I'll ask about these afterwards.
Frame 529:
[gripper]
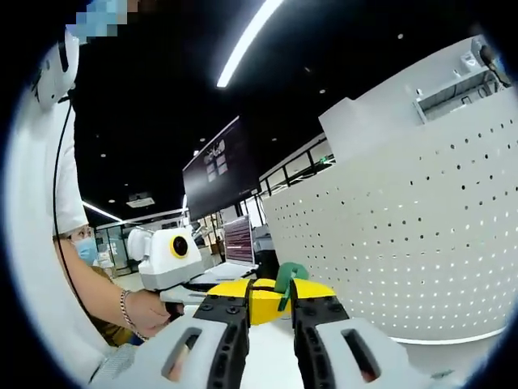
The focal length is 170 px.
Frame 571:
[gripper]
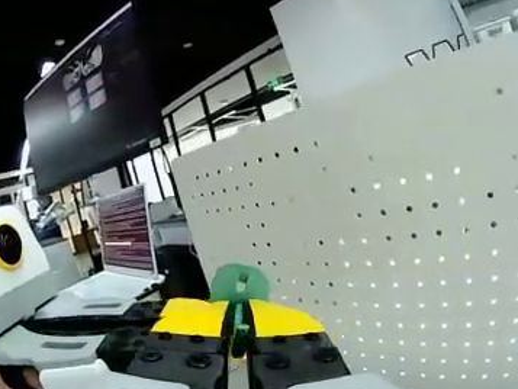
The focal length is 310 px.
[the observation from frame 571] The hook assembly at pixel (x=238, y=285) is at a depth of 4.8 in.
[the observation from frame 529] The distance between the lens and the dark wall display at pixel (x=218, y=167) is 30.6 in.
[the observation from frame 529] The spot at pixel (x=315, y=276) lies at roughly 14.5 in from the camera.
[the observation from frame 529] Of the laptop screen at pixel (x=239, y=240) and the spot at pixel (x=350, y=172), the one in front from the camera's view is the spot at pixel (x=350, y=172).
